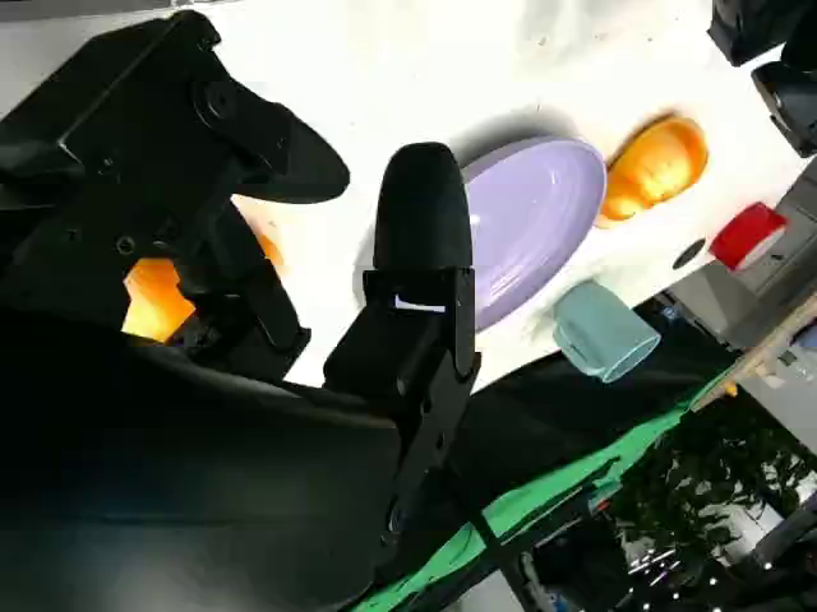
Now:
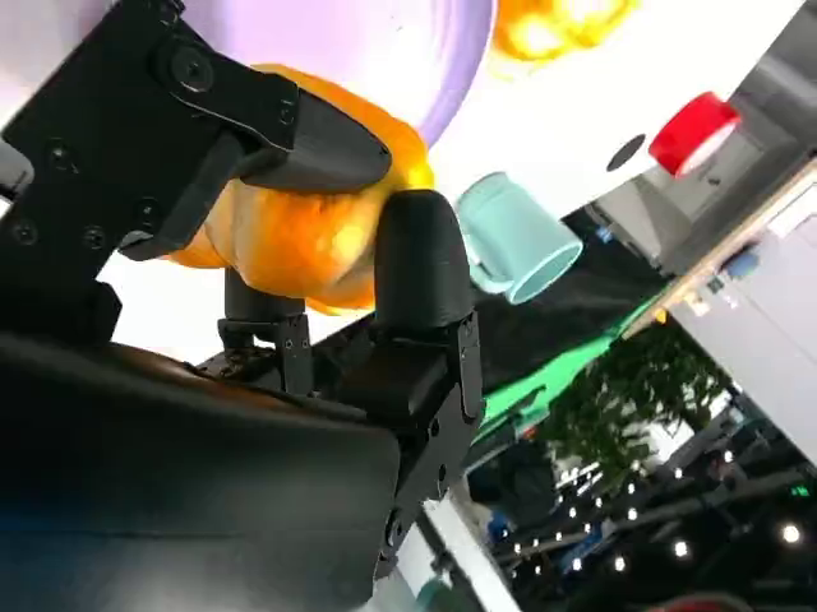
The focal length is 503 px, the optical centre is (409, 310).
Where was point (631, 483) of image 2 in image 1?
[712, 576]
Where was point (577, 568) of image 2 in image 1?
out of view
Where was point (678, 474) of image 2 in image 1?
[768, 566]
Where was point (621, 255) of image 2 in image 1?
[689, 334]
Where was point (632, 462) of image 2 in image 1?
[711, 547]
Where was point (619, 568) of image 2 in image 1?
out of view
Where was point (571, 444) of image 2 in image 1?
[642, 524]
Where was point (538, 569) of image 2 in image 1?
out of view
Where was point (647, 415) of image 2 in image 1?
[725, 495]
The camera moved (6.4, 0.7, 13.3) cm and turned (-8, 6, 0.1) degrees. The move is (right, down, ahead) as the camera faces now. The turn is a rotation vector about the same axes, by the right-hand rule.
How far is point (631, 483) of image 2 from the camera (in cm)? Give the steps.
Same point in image 1: (712, 576)
Lens distortion: small
Corrected for the turn = (712, 576) rotated by (8, -6, -0.1) degrees = (630, 480)
Parallax in y = 480 − 483 = -3 px, too small to triangulate
Depth ≈ 456.7 cm
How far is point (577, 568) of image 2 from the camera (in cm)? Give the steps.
Same point in image 1: out of view, so can't triangulate
Depth ≈ 460.6 cm
